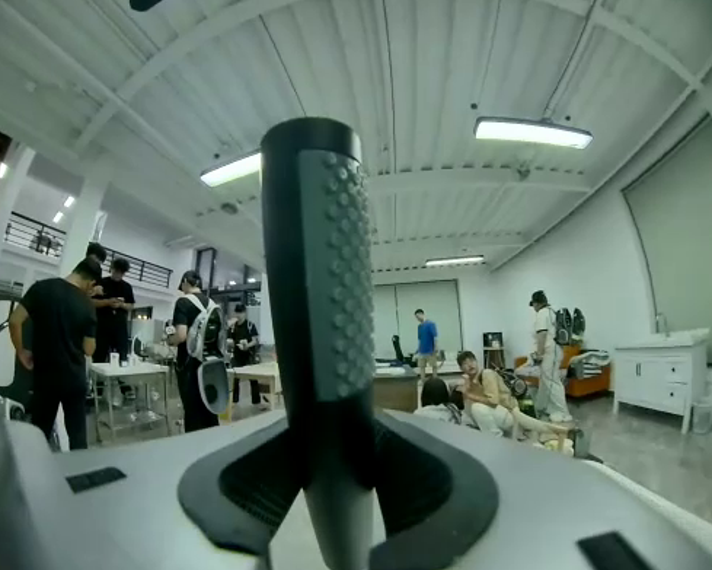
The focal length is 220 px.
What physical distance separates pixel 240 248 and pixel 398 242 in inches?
121.14

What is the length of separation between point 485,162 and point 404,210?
1343 millimetres

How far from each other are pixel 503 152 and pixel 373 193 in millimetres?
1550

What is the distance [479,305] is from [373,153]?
13.946 feet

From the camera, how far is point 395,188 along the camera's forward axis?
95.06 inches

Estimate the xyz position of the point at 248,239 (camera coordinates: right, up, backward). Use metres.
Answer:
(-2.008, 0.867, -3.834)

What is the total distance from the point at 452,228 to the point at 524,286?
2.07 m

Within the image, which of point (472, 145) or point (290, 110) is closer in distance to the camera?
point (290, 110)

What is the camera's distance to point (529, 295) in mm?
3899

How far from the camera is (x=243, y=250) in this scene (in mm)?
4009

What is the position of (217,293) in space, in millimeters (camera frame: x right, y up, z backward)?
(-3721, -205, -5306)

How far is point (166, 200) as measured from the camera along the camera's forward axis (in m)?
2.28

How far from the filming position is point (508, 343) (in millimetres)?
4548

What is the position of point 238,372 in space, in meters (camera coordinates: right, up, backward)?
(-1.359, -1.008, -2.234)

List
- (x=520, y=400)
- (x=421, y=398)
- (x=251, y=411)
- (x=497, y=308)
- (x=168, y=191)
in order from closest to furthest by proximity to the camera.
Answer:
(x=421, y=398) → (x=520, y=400) → (x=168, y=191) → (x=251, y=411) → (x=497, y=308)

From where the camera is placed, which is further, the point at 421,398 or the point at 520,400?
the point at 520,400

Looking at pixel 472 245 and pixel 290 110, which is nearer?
pixel 290 110

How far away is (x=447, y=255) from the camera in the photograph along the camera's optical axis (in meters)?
4.49

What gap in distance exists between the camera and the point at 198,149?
5.710ft

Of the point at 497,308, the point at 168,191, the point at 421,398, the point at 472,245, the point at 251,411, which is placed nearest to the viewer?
the point at 421,398

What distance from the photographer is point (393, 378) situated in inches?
73.31

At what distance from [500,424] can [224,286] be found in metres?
6.17

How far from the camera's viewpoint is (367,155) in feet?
7.17
